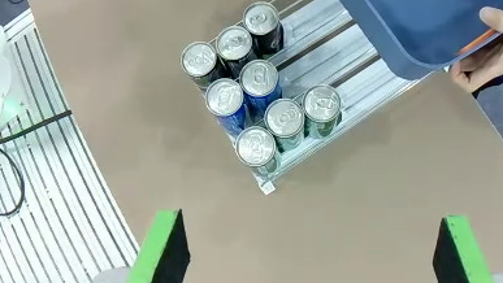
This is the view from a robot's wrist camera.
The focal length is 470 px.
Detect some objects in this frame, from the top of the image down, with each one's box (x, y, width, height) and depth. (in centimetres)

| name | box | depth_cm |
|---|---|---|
| black soda can | [243, 1, 42, 56] | 66.2 |
| black soda can | [216, 26, 41, 53] | 65.0 |
| black soda can | [181, 42, 48, 48] | 64.4 |

